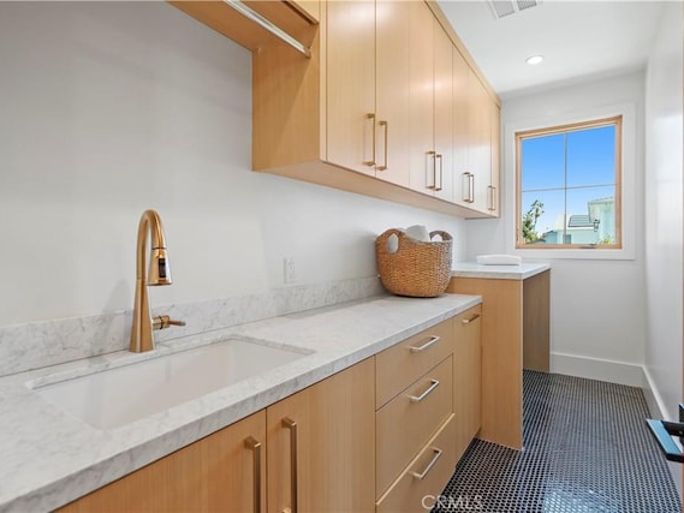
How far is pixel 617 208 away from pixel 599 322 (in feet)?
3.10

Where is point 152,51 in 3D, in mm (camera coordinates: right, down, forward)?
(-569, -617, 1138)

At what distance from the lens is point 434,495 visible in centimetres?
150

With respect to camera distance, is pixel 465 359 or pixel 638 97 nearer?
pixel 465 359

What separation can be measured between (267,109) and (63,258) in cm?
81

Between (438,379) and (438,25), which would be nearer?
(438,379)

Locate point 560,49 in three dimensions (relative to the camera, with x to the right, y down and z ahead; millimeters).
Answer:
(1482, -1398, 2482)

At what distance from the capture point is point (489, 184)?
3.06 metres

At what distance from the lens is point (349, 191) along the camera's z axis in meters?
1.94

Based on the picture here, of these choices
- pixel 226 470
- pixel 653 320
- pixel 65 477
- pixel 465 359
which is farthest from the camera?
pixel 653 320

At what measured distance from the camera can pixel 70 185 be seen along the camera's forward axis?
3.17 ft

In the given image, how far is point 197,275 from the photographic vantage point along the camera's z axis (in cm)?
125

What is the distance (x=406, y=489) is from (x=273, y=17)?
1.63 metres

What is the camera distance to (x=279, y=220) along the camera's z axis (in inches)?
61.3

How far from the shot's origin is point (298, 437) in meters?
0.82

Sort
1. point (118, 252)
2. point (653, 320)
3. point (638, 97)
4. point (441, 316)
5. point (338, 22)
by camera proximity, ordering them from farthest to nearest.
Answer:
point (638, 97) > point (653, 320) > point (441, 316) > point (338, 22) > point (118, 252)

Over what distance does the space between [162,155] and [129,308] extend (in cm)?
47

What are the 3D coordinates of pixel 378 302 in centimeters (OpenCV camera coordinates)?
(19, 23, 189)

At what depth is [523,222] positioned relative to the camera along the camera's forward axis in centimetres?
339

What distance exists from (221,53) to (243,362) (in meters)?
1.07

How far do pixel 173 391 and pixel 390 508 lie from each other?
0.77 metres

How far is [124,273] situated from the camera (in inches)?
42.2

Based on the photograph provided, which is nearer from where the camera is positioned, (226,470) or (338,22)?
(226,470)
